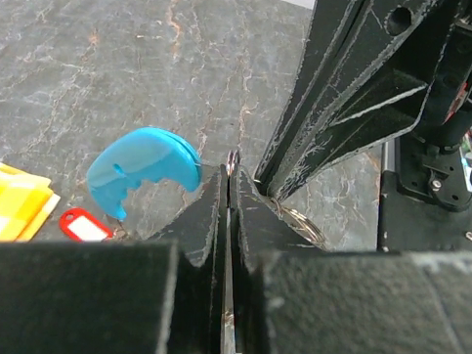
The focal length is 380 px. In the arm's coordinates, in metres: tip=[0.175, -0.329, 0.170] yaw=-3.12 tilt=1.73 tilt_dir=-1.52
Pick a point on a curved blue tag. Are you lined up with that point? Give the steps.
Curved blue tag: at (152, 154)
Going straight down, the gripper lands at: (199, 332)
Error right in the picture ≈ -0.033 m
Error up in the picture ≈ 0.016 m
Picture right, in the arm's axes = (cos(yaw), sin(yaw)) = (cos(-3.12), sin(-3.12)) = (-1.000, -0.022)
Picture up, in the arm's axes = (-sin(yaw), cos(yaw)) = (0.022, -1.000)
Move = error right * picture right + error up * picture up = -0.033 * (-1.000, -0.022) + 0.016 * (0.022, -1.000) = (0.033, -0.015) m
Goal = tip + move = (0.175, -0.329) + (0.033, -0.015) = (0.208, -0.344) m
Distance to move = sqrt(0.033^2 + (-0.015)^2) = 0.036 m
Lined up (within 0.02 m)? 0.036 >= 0.02, so no
